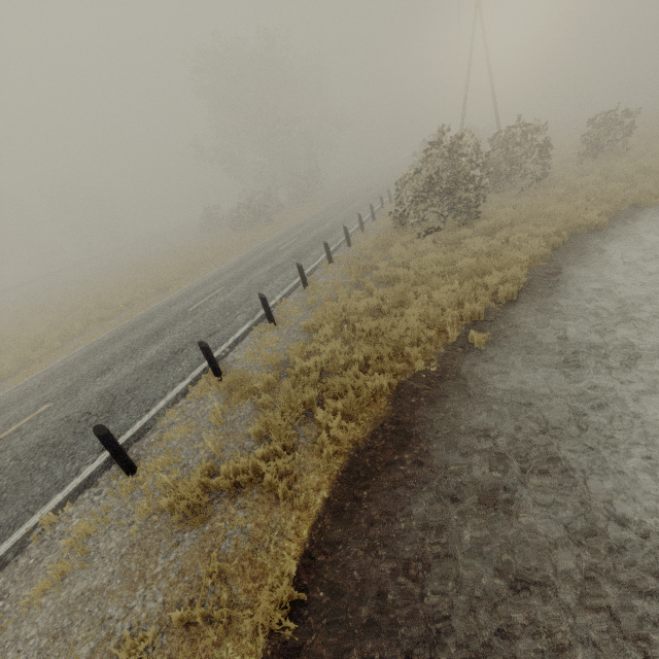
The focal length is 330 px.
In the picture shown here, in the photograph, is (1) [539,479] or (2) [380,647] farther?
(1) [539,479]

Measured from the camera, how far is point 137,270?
25.6 m

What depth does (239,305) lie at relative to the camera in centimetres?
1163

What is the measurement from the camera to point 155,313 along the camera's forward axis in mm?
13531

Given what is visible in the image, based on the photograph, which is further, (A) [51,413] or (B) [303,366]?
(A) [51,413]

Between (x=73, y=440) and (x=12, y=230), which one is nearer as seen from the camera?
(x=73, y=440)

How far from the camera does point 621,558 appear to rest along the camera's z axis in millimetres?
3229

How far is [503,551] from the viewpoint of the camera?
3512 millimetres

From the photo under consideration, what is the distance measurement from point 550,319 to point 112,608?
335 inches

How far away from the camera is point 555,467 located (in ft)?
13.6

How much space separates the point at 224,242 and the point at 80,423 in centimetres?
2159

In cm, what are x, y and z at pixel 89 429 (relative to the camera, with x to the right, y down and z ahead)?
(-504, 211, 691)

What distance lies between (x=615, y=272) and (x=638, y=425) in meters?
5.22

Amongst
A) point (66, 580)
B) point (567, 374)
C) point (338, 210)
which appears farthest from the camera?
point (338, 210)

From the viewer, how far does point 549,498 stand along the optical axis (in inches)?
152

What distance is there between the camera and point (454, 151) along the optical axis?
37.9ft

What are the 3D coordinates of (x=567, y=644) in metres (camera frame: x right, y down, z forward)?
(2.04, 2.69, 2.81)

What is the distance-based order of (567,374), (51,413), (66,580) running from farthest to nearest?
1. (51,413)
2. (567,374)
3. (66,580)

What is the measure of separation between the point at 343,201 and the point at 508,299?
25.8m

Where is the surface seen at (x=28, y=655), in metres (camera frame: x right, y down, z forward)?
(-3.27, 3.54, 3.57)

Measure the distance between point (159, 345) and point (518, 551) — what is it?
9.95m
